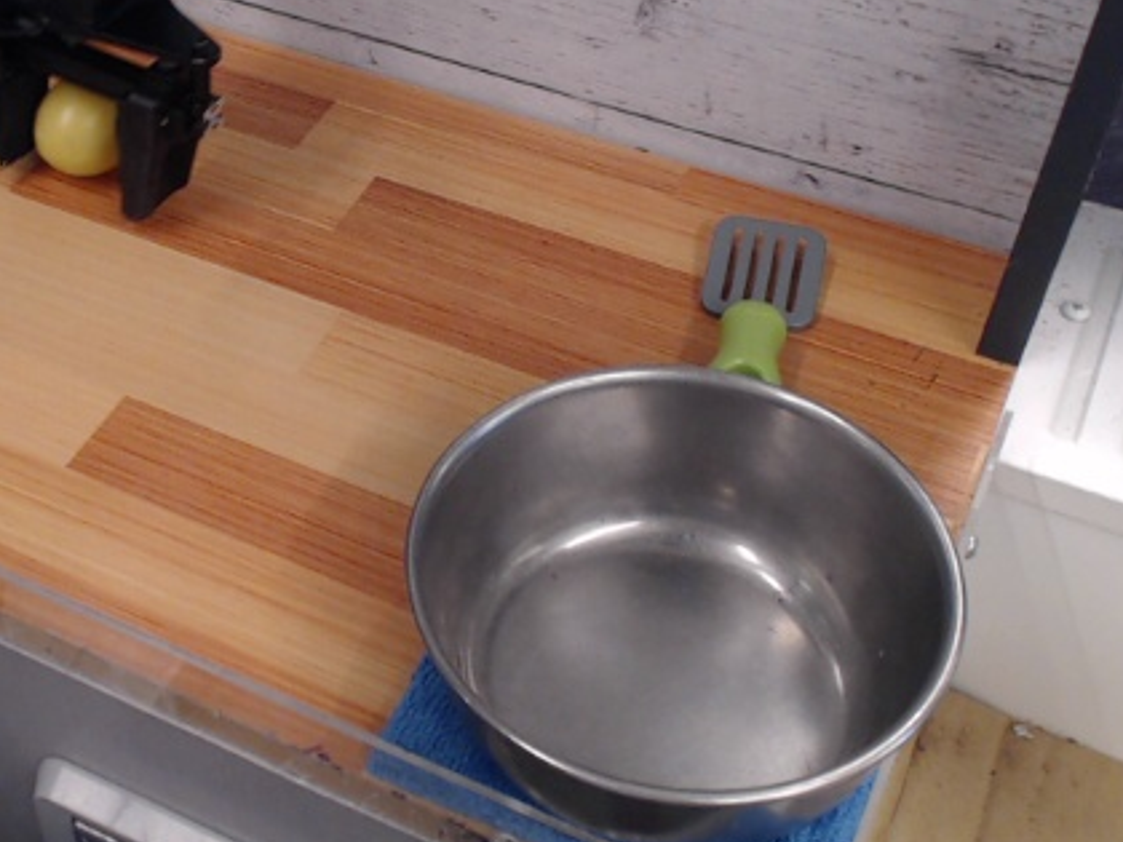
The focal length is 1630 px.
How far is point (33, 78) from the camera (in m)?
0.537
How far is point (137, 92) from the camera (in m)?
0.482
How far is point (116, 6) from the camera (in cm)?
48.8
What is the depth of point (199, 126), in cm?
48.8
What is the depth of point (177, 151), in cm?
52.0
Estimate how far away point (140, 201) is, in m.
0.509
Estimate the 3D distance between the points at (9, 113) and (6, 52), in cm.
2.5
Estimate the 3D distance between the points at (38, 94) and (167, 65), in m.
0.075
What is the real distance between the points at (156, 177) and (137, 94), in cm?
3.0
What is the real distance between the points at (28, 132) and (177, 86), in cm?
8.3
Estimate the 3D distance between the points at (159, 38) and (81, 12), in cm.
2.4
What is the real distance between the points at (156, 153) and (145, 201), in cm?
2.2
